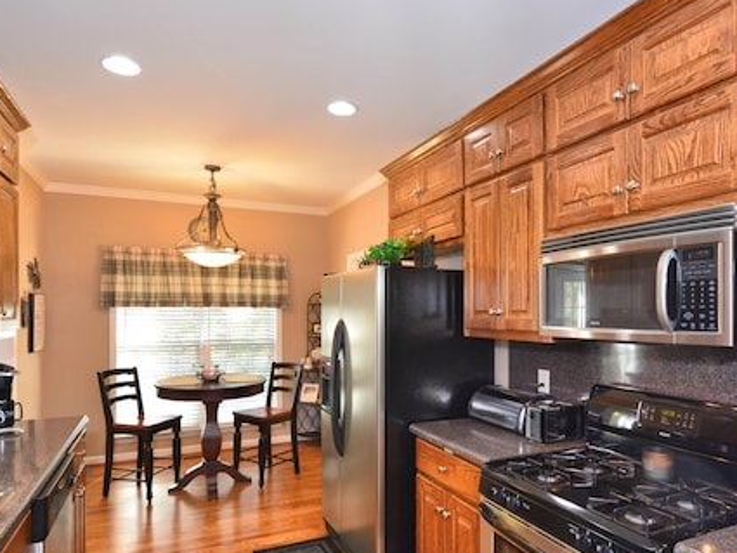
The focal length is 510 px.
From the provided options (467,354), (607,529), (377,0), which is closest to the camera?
(607,529)

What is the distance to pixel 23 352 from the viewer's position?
3.85 metres

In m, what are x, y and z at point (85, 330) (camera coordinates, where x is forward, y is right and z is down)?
(4.73, -2.65, 0.51)

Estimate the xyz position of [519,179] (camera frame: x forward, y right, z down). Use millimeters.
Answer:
(2420, 705, -447)

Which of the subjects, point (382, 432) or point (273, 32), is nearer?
point (273, 32)

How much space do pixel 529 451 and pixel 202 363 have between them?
12.2 ft

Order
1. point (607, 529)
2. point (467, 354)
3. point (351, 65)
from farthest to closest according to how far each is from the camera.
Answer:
point (467, 354)
point (351, 65)
point (607, 529)

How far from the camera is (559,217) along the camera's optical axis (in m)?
2.17

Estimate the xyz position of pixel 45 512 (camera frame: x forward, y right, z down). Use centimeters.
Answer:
(168, -110, 81)

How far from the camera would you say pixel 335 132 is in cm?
328

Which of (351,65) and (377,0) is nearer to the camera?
(377,0)

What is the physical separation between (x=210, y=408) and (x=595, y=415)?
3041 mm

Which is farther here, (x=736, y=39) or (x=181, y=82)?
(x=181, y=82)

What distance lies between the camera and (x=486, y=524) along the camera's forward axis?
191 cm

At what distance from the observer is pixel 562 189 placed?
217 cm

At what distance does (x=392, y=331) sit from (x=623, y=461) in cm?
118

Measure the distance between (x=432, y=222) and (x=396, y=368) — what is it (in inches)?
38.1

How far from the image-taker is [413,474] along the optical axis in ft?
8.70

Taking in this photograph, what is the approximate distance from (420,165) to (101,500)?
3.44 m

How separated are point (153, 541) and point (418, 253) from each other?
2.47m

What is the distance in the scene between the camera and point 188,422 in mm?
5039

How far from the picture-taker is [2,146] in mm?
2539

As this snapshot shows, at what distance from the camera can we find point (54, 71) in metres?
2.45
